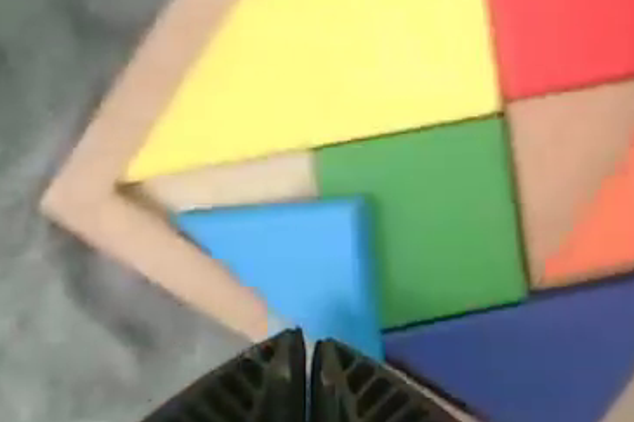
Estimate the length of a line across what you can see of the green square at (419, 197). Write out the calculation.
True size ~ 3.7 cm
Edge pixels: (407, 132), (443, 317)
Size in pixels = sqrt((443 - 407)**2 + (317 - 132)**2) = 188 px
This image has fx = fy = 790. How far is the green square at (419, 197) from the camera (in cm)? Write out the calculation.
Distance from the camera = focal length * true size / size in pixels = 790 * 3.7 / 188 = 15.5 cm
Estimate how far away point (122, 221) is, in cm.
14.9
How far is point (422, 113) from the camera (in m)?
0.15
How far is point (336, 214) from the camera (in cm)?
14.7
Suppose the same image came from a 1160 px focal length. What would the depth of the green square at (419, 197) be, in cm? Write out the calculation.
Distance from the camera = focal length * true size / size in pixels = 1160 * 3.7 / 188 = 22.8 cm
